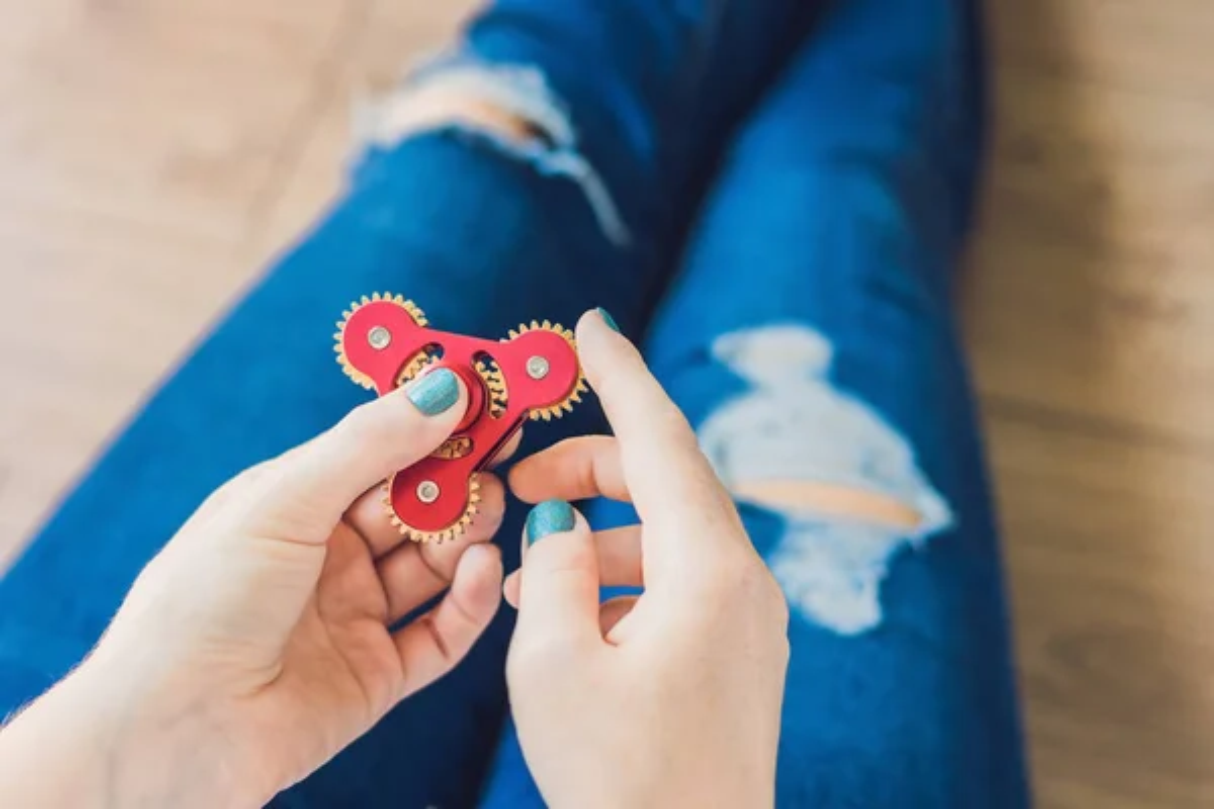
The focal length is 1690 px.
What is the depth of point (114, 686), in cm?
41.0
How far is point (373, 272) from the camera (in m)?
0.582
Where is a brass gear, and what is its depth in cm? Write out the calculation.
Position in the image: (579, 373)
Edges: (543, 322), (565, 413)
Apparent size = sqrt((565 - 543)^2 + (413 - 322)^2) = 94 px
True size ≈ 2.5 cm
Distance from the camera = focal length * true size / apparent size = 1690 * 2.5 / 94 = 44.9 cm
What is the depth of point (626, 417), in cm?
42.9
